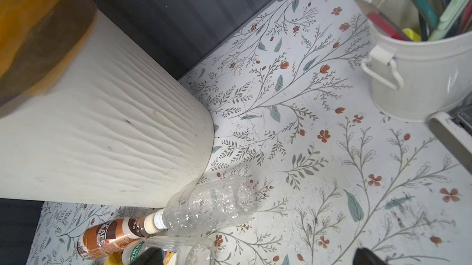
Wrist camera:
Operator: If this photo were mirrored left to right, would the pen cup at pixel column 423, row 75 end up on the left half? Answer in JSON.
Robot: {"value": "yes"}
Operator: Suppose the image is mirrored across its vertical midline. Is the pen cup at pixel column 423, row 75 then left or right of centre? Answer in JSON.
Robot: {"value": "left"}
